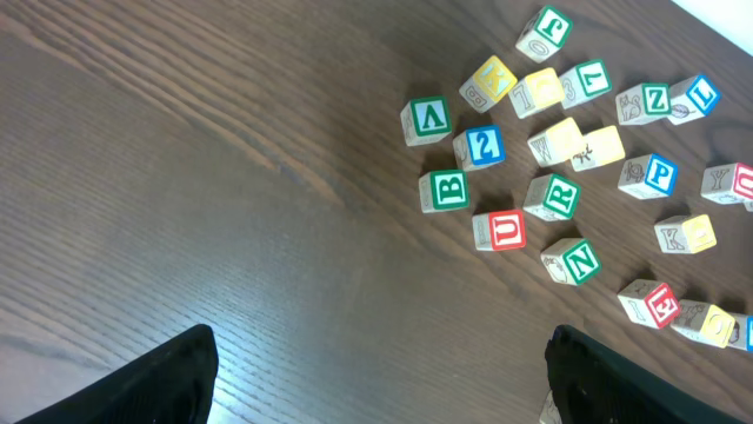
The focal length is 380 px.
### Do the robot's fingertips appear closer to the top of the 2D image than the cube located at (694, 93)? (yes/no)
no

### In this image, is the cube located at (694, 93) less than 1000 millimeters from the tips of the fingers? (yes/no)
yes

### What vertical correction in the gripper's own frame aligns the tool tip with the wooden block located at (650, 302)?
140 millimeters down

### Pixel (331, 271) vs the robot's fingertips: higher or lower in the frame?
higher

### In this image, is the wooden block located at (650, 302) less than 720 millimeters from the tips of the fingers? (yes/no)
yes

